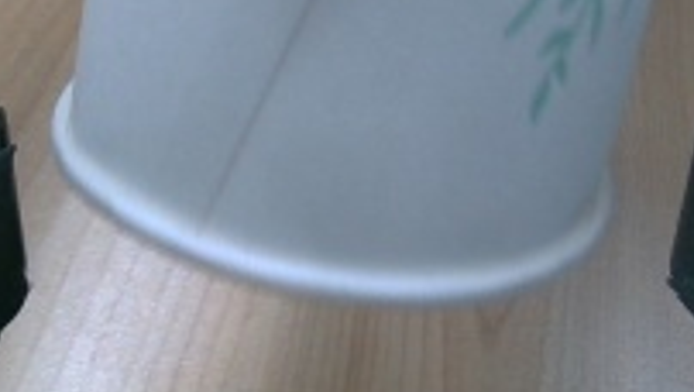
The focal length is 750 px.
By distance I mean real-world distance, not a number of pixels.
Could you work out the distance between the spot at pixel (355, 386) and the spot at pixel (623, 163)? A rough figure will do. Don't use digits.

One hundred four millimetres

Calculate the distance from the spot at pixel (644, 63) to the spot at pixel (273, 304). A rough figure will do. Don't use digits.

One hundred forty-five millimetres

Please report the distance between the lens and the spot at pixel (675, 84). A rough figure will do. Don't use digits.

Two hundred thirty-seven millimetres

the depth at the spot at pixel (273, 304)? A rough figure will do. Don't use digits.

One hundred seventy-eight millimetres

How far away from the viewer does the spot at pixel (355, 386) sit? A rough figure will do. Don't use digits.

One hundred sixty-eight millimetres

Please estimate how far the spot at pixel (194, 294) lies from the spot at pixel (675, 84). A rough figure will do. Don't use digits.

One hundred sixty-two millimetres

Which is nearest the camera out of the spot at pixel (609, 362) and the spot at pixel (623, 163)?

The spot at pixel (609, 362)

